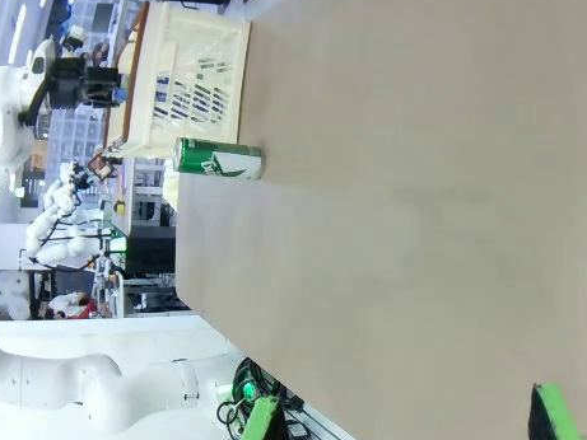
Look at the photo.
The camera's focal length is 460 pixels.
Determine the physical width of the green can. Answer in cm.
4.6
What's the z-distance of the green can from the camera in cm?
60.2
